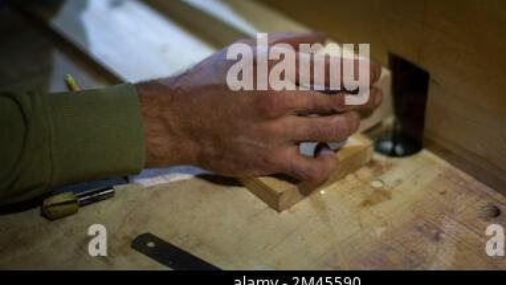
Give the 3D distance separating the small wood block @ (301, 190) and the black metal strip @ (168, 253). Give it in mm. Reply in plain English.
distance from the small wood block @ (301, 190) to the black metal strip @ (168, 253) is roughly 105 millimeters
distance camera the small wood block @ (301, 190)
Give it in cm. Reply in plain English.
The small wood block @ (301, 190) sits 77.2 centimeters from the camera.
